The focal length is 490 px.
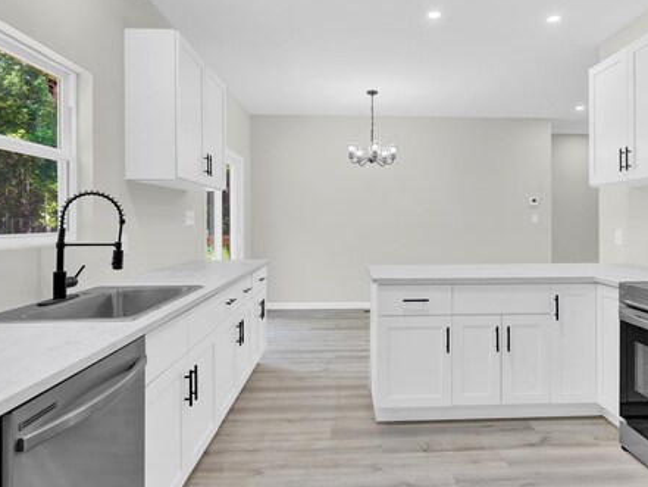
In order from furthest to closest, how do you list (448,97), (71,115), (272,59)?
1. (448,97)
2. (272,59)
3. (71,115)

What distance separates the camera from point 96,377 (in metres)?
1.40

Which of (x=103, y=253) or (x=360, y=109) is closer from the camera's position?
(x=103, y=253)

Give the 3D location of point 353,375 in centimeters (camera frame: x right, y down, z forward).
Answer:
(24, 105, 393)

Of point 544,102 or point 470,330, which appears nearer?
point 470,330

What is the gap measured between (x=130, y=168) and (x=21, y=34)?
1.02 meters

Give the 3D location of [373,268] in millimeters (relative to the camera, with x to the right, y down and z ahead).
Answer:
(352, 172, 3387)

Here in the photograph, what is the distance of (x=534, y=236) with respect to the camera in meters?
6.98

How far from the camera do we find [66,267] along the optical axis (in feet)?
8.19

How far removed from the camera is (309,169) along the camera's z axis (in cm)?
703

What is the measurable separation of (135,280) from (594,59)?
430 centimetres

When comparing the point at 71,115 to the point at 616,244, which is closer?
the point at 71,115

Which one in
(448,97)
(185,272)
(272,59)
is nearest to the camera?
(185,272)

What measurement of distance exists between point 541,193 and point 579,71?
252 centimetres

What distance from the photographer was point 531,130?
693 centimetres

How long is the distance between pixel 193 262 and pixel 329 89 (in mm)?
2558

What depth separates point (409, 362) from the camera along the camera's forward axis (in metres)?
2.89

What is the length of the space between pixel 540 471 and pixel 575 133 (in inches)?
270

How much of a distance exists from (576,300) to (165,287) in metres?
2.32

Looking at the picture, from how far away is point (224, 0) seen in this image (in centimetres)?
347

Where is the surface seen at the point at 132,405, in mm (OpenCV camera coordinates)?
(-590, 506, 1636)

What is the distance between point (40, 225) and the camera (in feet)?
8.07

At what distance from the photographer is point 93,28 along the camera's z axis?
110 inches
